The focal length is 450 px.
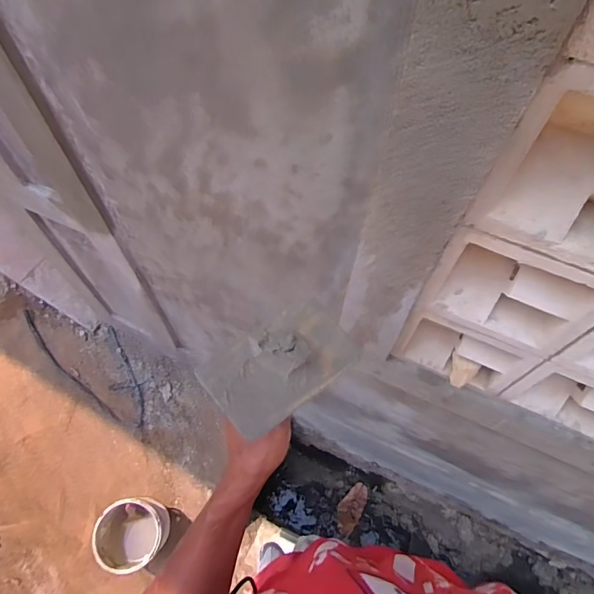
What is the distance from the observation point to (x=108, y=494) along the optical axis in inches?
52.72

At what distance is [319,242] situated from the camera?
637mm

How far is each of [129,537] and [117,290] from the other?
0.696 m

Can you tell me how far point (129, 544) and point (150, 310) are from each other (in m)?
0.659

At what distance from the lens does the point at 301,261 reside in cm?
69.9

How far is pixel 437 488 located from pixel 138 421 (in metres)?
0.975

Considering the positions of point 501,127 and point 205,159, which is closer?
point 501,127

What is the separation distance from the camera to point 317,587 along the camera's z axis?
1.008 ft

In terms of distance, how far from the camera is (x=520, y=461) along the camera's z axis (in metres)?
1.001

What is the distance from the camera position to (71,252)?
112.3 centimetres

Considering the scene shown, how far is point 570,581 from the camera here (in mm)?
1567

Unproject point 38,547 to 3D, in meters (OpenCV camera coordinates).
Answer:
(-0.714, 0.692, 1.235)

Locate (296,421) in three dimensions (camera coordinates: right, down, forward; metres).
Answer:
(-0.001, 0.416, 1.491)

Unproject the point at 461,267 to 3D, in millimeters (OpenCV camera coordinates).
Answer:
(227, -41, 617)

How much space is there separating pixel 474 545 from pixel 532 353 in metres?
1.360

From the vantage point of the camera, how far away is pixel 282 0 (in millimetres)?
373

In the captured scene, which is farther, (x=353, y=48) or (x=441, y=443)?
(x=441, y=443)

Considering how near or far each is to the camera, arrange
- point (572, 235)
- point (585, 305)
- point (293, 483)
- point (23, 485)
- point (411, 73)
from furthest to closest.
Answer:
point (293, 483) → point (23, 485) → point (585, 305) → point (572, 235) → point (411, 73)

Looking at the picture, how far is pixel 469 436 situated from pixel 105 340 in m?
1.172

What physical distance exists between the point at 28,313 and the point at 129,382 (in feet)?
1.453

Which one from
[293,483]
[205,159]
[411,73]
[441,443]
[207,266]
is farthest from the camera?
[293,483]

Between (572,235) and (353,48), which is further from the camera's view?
(572,235)

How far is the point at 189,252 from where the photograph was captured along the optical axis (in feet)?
2.782
